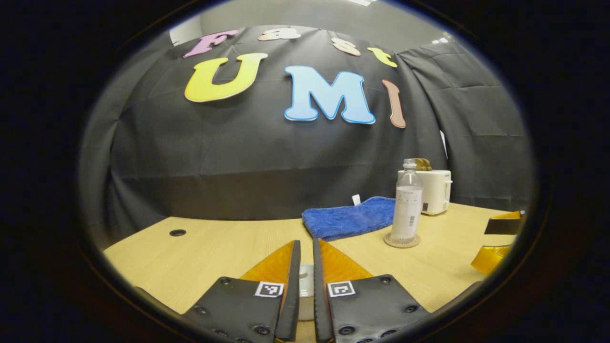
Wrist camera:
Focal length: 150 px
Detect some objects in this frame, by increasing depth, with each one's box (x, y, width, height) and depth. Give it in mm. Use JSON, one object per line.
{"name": "clear glass bottle", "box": [388, 159, 36, 85], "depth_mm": 239}
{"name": "round cork coaster", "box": [384, 233, 36, 15], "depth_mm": 242}
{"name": "colorful letter cutout", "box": [185, 53, 83, 49], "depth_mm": 410}
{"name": "blue towel", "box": [302, 197, 93, 44], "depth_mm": 433}
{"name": "colorful letter cutout", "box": [285, 66, 90, 58], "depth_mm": 540}
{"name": "colorful letter cutout", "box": [382, 80, 24, 49], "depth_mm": 586}

